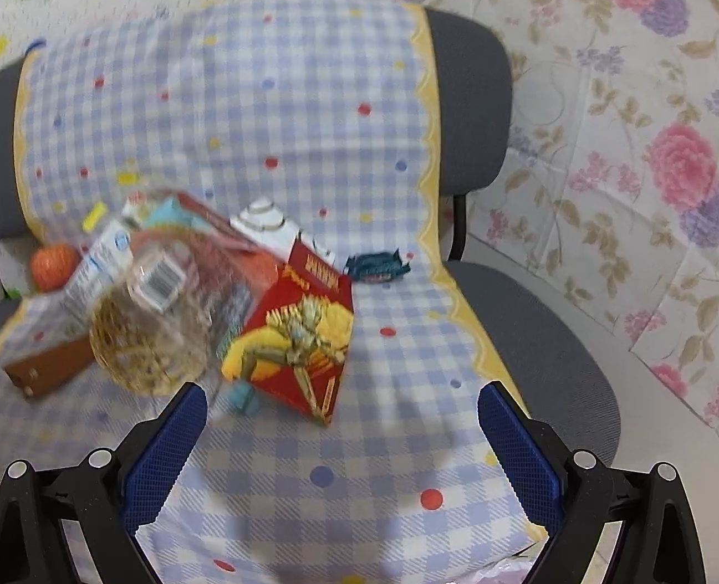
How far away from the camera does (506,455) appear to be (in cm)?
8.7

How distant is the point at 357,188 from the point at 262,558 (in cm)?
38.5

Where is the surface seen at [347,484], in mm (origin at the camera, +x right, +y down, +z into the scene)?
(-7, 134, 211)

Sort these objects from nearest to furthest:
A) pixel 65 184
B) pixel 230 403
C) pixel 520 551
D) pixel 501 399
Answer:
pixel 501 399, pixel 520 551, pixel 230 403, pixel 65 184

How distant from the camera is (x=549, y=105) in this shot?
411 millimetres

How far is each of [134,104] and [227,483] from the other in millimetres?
407

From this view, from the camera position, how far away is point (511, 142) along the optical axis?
19.31 inches

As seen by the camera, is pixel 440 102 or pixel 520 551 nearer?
pixel 520 551

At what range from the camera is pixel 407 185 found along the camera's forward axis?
0.41 metres

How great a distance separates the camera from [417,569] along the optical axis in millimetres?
159

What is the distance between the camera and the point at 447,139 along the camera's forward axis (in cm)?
40.2

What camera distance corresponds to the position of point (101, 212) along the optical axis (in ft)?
1.06

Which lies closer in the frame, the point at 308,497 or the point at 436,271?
the point at 308,497

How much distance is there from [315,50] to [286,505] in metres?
0.48

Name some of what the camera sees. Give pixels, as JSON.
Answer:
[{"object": "red carton", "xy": [304, 335]}]

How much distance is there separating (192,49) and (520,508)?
1.875 feet

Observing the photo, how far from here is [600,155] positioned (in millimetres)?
369

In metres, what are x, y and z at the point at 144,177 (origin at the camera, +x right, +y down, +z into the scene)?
(-0.252, -0.137, 0.331)
